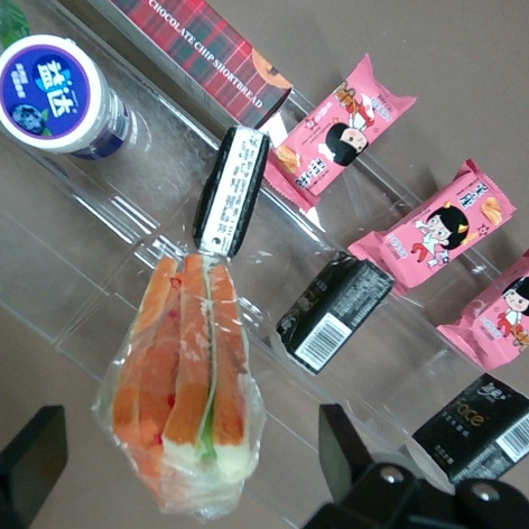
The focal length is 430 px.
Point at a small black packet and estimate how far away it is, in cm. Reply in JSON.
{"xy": [491, 425], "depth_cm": 27.2}
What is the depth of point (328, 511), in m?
0.08
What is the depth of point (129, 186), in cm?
36.6
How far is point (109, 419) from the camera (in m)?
0.15
